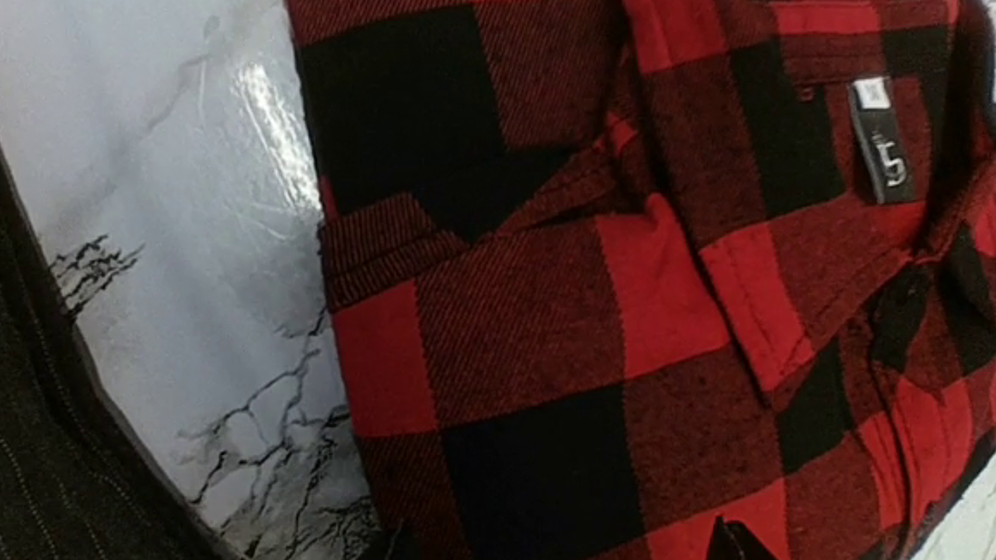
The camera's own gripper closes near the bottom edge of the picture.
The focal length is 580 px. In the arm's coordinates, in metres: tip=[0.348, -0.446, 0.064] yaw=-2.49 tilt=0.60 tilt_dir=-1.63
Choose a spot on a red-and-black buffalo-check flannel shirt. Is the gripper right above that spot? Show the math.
Red-and-black buffalo-check flannel shirt: at (634, 309)
Where the gripper would land: (532, 520)
Error right in the image ≈ 0.022 m
Error up in the image ≈ 0.042 m
Image right, in the arm's axes = (cos(yaw), sin(yaw)) = (cos(-2.49), sin(-2.49)) = (-0.795, -0.606)
Image up, in the arm's axes = (-sin(yaw), cos(yaw)) = (0.606, -0.795)
Move = error right * image right + error up * image up = 0.022 * (-0.795, -0.606) + 0.042 * (0.606, -0.795) = (0.008, -0.047) m
Target = tip + move = (0.348, -0.446) + (0.008, -0.047) = (0.356, -0.493) m
Distance to move = sqrt(0.008^2 + (-0.047)^2) = 0.048 m
Lined up (within 0.02 m)? 0.048 >= 0.02, so no
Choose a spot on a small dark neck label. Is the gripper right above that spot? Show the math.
Small dark neck label: at (871, 102)
Where the gripper would land: (532, 520)
Error right in the image ≈ 0.101 m
Error up in the image ≈ 0.095 m
Image right, in the arm's axes = (cos(yaw), sin(yaw)) = (cos(-2.49), sin(-2.49)) = (-0.795, -0.606)
Image up, in the arm's axes = (-sin(yaw), cos(yaw)) = (0.606, -0.795)
Move = error right * image right + error up * image up = 0.101 * (-0.795, -0.606) + 0.095 * (0.606, -0.795) = (-0.023, -0.137) m
Target = tip + move = (0.348, -0.446) + (-0.023, -0.137) = (0.325, -0.583) m
Distance to move = sqrt((-0.023)^2 + (-0.137)^2) = 0.139 m
Lined up (within 0.02 m)? 0.139 >= 0.02, so no
